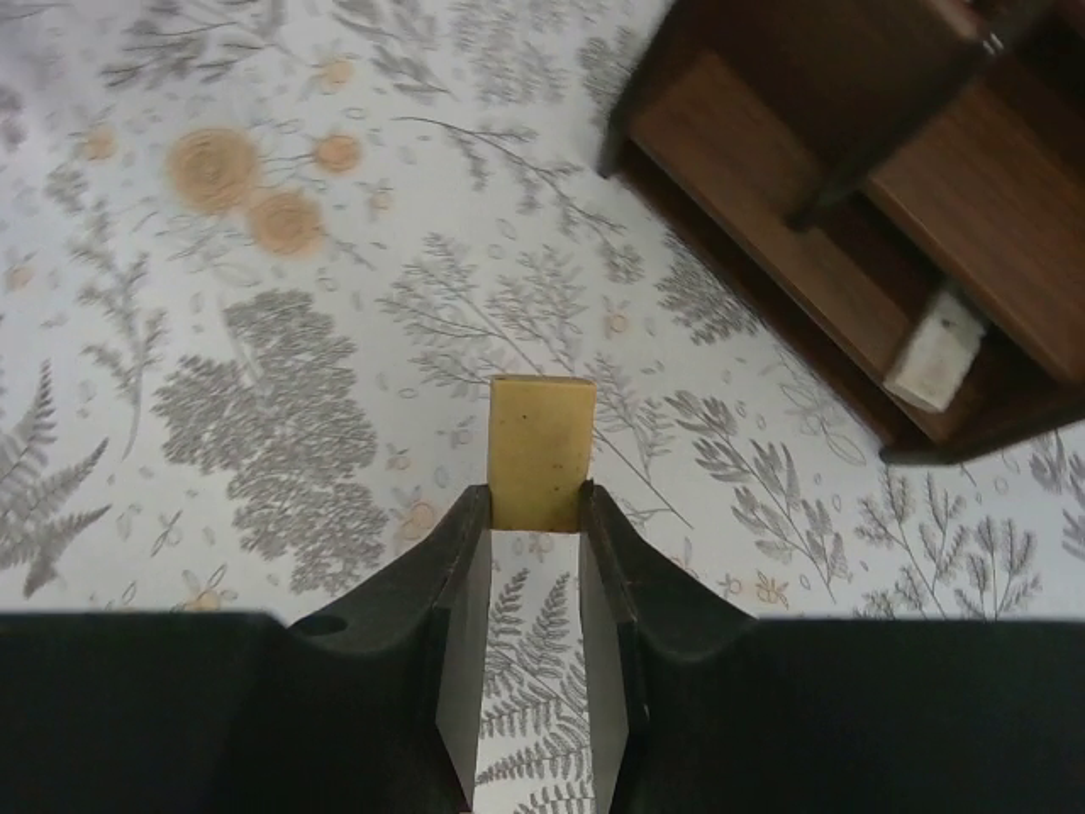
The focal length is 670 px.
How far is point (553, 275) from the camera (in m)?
0.293
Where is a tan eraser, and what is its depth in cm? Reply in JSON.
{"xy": [543, 450], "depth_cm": 14.2}
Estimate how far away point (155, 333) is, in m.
0.285
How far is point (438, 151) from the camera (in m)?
0.296
